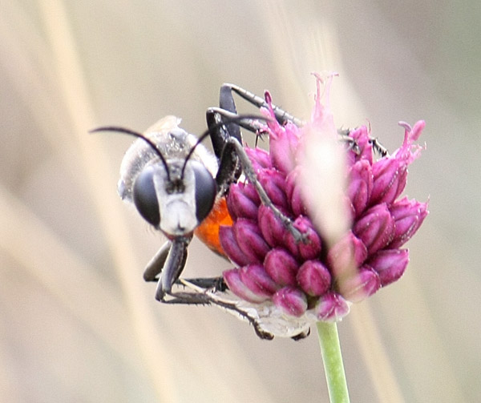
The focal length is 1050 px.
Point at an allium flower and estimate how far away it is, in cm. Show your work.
Location: (323, 251)
Edges: (260, 326), (402, 124)
Size in pixels = √((402 − 260)² + (326 − 124)²) = 247 px
True size ≈ 1.7 cm
Distance = focal length × true size ÷ size in pixels = 1050 × 1.7 ÷ 247 = 7.2 cm
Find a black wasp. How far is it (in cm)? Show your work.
Location: (196, 197)
Edges: (203, 303), (222, 86)
Size in pixels = √((222 − 203)² + (303 − 86)²) = 218 px
True size ≈ 1.7 cm
Distance = focal length × true size ÷ size in pixels = 1050 × 1.7 ÷ 218 = 8.2 cm
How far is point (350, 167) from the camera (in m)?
0.07
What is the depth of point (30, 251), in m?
0.10
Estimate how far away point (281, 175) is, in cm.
7.7
